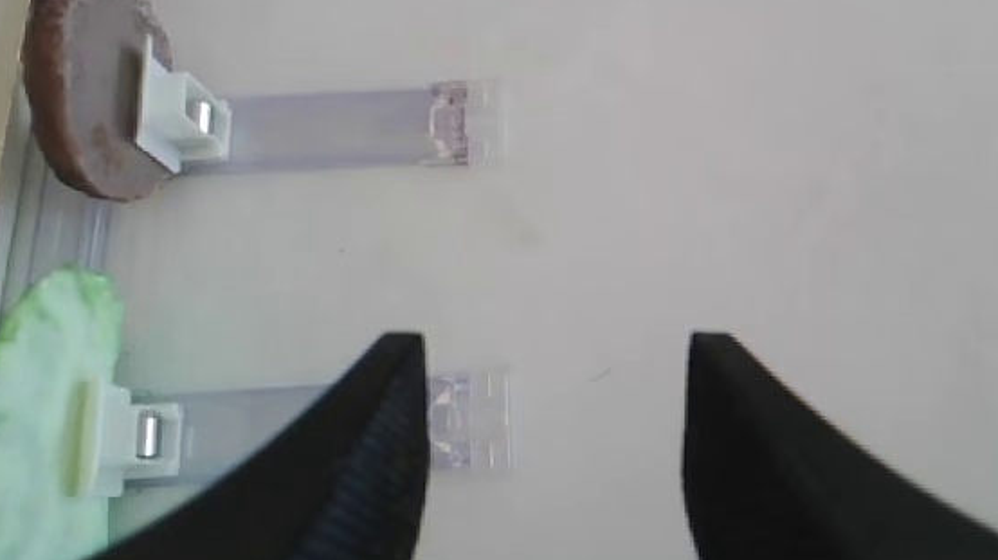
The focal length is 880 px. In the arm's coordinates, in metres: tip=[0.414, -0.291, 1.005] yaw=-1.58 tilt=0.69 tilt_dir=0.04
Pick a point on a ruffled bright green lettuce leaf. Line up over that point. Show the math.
Ruffled bright green lettuce leaf: pixel (40, 420)
Going straight down, the gripper lands at: (574, 457)
Gap right in the image ≈ -0.161 m
Gap up in the image ≈ 0.008 m
Image right, in the arm's axes = (cos(yaw), sin(yaw)) = (cos(-1.58), sin(-1.58)) = (-0.009, -1.000)
Image up, in the arm's axes = (-sin(yaw), cos(yaw)) = (1.000, -0.009)
Move = gap right × image right + gap up × image up = -0.161 × (-0.009, -1.000) + 0.008 × (1.000, -0.009) = (0.009, 0.161) m
Target = tip + move = (0.414, -0.291) + (0.009, 0.161) = (0.423, -0.130) m
Distance to move = √(0.009² + 0.161²) = 0.161 m
Lined up to begin with (within 0.02 m)? 0.161 ≥ 0.02, so no
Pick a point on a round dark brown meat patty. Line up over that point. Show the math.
Round dark brown meat patty: pixel (85, 76)
Going straight down, the gripper lands at: (574, 457)
Gap right in the image ≈ -0.165 m
Gap up in the image ≈ 0.121 m
Image right, in the arm's axes = (cos(yaw), sin(yaw)) = (cos(-1.58), sin(-1.58)) = (-0.009, -1.000)
Image up, in the arm's axes = (-sin(yaw), cos(yaw)) = (1.000, -0.009)
Move = gap right × image right + gap up × image up = -0.165 × (-0.009, -1.000) + 0.121 × (1.000, -0.009) = (0.122, 0.164) m
Target = tip + move = (0.414, -0.291) + (0.122, 0.164) = (0.536, -0.127) m
Distance to move = √(0.122² + 0.164²) = 0.204 m
Lined up to begin with (within 0.02 m)? 0.204 ≥ 0.02, so no
